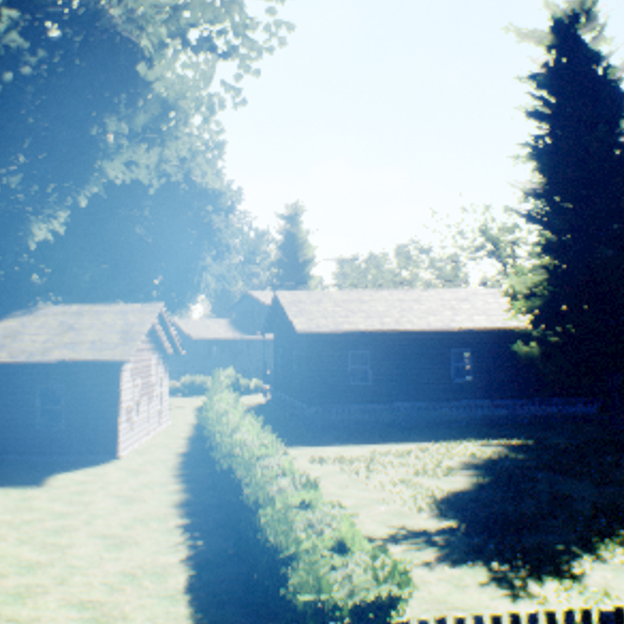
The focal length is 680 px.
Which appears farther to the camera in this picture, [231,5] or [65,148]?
[65,148]

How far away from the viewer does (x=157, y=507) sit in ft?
59.6

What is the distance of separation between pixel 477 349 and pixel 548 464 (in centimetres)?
1131

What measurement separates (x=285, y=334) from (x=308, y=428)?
6.96m

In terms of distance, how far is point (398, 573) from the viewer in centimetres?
761

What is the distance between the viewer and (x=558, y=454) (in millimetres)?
25963

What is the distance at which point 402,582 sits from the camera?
299 inches

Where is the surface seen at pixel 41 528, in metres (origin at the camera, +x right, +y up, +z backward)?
(-6.28, -4.87, -16.12)

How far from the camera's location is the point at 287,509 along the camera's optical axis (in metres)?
10.5

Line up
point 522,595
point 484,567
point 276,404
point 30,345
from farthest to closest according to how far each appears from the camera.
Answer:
point 276,404 → point 30,345 → point 484,567 → point 522,595

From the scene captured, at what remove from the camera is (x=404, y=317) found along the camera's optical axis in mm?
34377

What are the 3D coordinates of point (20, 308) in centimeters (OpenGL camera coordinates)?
(-1309, 22, -2973)

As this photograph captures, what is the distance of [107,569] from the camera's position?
13.4m

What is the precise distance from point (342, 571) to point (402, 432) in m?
23.9

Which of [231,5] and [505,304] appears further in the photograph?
[505,304]

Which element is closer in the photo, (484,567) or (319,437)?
(484,567)

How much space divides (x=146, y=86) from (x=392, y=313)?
18266 millimetres

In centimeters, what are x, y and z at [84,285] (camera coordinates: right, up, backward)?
(-1521, 191, -4437)

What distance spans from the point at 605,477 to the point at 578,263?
11.5 m

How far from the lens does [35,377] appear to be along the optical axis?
2507 cm

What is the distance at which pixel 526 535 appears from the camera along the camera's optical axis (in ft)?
52.1

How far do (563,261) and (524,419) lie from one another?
26.0 feet

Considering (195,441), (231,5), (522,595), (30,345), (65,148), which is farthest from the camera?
(195,441)
